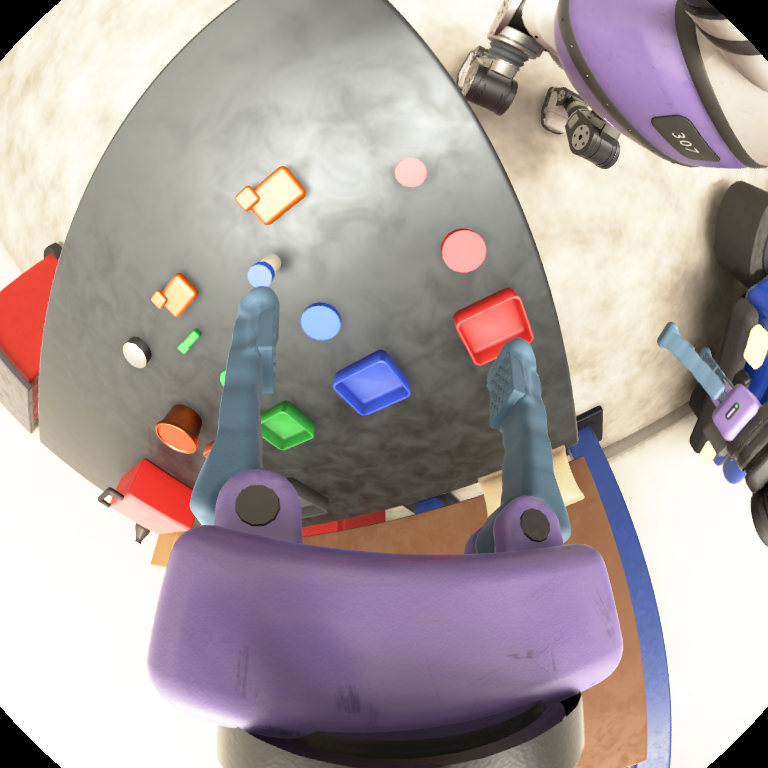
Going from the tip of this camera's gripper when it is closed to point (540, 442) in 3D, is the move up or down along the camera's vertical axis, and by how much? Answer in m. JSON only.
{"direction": "down", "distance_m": 0.041}

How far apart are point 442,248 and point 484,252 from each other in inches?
1.96

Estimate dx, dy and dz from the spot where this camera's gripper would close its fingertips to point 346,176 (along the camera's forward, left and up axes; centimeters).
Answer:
(13.0, 4.3, 19.6)

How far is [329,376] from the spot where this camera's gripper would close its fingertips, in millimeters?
332

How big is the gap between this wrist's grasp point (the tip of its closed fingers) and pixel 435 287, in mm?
249

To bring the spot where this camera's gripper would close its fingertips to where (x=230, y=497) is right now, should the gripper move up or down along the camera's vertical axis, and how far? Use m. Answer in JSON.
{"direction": "down", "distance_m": 0.045}

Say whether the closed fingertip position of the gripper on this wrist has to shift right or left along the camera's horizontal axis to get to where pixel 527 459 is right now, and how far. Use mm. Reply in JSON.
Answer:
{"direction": "right", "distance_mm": 40}

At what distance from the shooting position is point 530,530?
2.38 inches

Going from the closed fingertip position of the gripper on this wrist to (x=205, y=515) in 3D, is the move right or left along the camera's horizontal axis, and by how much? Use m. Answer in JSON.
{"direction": "left", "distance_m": 0.042}

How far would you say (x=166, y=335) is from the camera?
0.392m

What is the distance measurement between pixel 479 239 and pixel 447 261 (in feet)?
0.150

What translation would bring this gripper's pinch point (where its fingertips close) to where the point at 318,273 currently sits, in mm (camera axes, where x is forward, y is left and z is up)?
(208, 83, 111)

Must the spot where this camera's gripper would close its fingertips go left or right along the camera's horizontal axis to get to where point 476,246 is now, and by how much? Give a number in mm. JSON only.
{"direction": "right", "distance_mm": 101}

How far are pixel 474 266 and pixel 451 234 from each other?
1.91 inches

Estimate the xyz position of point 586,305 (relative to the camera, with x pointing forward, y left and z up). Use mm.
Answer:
(1236, -1008, 391)

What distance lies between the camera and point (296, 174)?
0.259 meters

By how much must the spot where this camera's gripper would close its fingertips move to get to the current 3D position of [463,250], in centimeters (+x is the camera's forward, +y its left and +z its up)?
(17.8, -8.6, 12.9)

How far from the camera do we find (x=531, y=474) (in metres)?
0.078

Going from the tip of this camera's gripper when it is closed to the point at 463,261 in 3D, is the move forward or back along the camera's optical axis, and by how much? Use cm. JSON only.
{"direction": "forward", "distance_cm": 18.7}

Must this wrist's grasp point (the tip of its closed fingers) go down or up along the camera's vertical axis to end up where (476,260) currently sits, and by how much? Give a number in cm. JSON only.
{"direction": "up", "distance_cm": 12.1}
